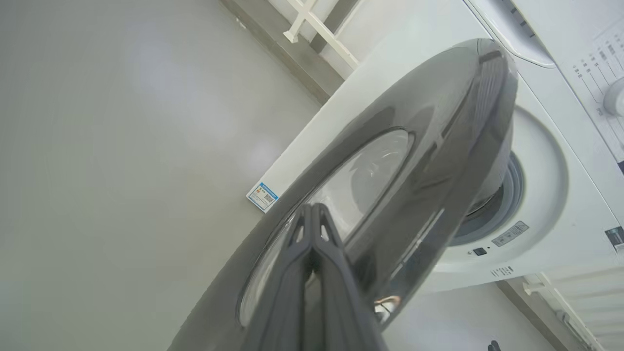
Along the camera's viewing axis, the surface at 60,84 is 59.8 cm out.
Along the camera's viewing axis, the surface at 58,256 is 44.8 cm out.
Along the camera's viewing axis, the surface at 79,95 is 61.8 cm out.
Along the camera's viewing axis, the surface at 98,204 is 53.9 cm out.
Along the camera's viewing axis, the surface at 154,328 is 49.3 cm out.
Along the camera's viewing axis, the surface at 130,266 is 52.3 cm out.
